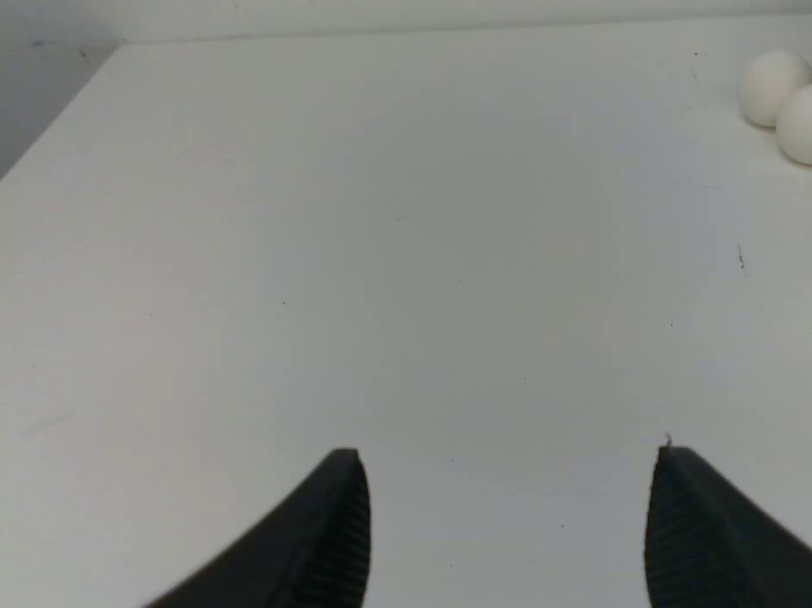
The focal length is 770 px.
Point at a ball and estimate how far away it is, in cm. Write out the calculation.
Location: (780, 74)
Edge pixels: (748, 64), (788, 100)
Size in the image = sqrt((788 - 748)^2 + (100 - 64)^2) = 54 px
Physical size: about 3.0 cm
Distance = focal length * physical size / size in the image = 770 * 3.0 / 54 = 42.8 cm
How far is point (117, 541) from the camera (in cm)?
26.6
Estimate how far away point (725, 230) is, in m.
0.370
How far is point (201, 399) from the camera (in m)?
0.311
